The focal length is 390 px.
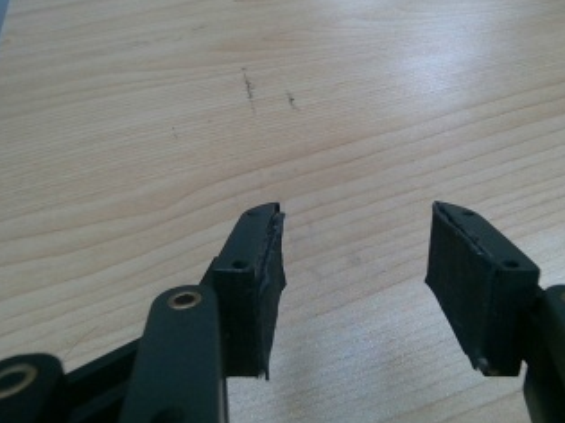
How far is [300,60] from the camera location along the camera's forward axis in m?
0.231

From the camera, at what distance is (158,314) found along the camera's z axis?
0.068 metres

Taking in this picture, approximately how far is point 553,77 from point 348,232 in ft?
0.494

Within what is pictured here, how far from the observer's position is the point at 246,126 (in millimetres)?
203

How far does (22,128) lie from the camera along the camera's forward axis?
0.221 meters

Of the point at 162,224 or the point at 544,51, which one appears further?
the point at 544,51

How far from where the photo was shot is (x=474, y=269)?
0.076 m

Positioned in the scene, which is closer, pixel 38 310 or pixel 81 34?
pixel 38 310

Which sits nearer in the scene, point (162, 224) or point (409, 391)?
point (409, 391)

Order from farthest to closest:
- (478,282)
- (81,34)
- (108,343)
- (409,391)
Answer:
(81,34) > (108,343) > (409,391) > (478,282)

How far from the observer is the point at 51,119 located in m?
0.223

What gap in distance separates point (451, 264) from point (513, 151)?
0.118 metres

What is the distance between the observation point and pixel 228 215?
0.172m

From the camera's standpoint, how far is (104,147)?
0.206 metres

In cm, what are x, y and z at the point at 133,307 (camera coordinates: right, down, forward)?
(-5.6, 3.7, 15.3)

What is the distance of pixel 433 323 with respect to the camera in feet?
0.442

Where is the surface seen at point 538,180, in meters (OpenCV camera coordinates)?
(0.114, -0.014, 0.163)

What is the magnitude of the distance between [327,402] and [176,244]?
87 mm

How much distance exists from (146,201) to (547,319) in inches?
6.38

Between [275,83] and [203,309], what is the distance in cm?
17.8

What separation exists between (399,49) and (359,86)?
43 millimetres

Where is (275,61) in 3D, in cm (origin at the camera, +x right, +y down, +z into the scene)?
(-0.4, -8.9, 23.2)

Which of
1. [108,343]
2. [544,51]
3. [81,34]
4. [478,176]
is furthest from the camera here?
[81,34]
